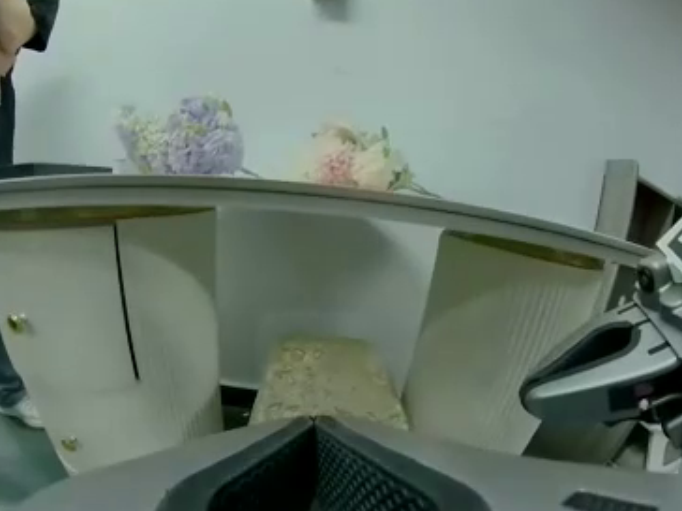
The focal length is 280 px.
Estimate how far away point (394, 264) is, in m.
0.797
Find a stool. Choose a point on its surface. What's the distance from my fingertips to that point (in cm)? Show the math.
Where the fingertips would meet: pixel (332, 409), depth ≈ 11.0 cm
Stool: pixel (325, 379), depth ≈ 49.9 cm
Forward = object depth − fingertip depth = 49.9 − 11.0 = 38.9 cm
Right of the fingertips ≈ 1.3 cm
Down from the fingertips ≈ 12.9 cm
Distance = √(forward² + right² + down²) = √(38.9² + 1.3² + 12.9²) = 41.0 cm
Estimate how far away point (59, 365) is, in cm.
28.6
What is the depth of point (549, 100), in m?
0.632
